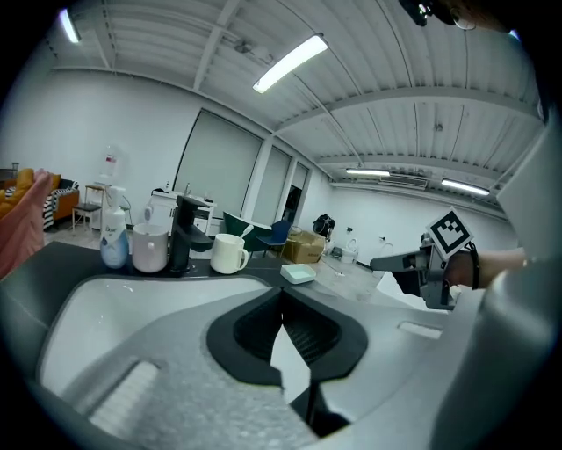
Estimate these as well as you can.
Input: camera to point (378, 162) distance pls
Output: 2.55 meters
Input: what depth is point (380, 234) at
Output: 3.59 meters
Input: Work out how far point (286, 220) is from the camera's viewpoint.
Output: 4.43 meters
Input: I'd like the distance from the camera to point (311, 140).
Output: 3.00 meters
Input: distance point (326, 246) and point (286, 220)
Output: 1.56 meters
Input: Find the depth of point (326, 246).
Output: 4.13 meters
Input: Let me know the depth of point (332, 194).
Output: 5.03 meters
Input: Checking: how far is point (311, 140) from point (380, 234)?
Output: 3.46 meters
